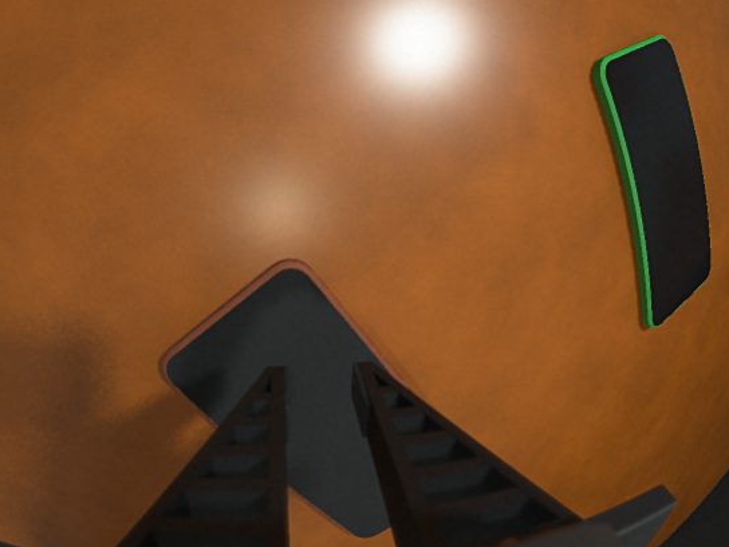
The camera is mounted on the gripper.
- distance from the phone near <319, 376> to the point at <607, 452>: 22 centimeters.
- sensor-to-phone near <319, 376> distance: 16 centimeters.
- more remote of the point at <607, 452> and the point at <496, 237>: The point at <607, 452>.
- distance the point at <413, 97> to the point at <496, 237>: 7 centimeters.
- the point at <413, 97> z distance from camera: 15 centimeters.
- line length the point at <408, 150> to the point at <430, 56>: 4 centimeters.
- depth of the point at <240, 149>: 14 centimeters.
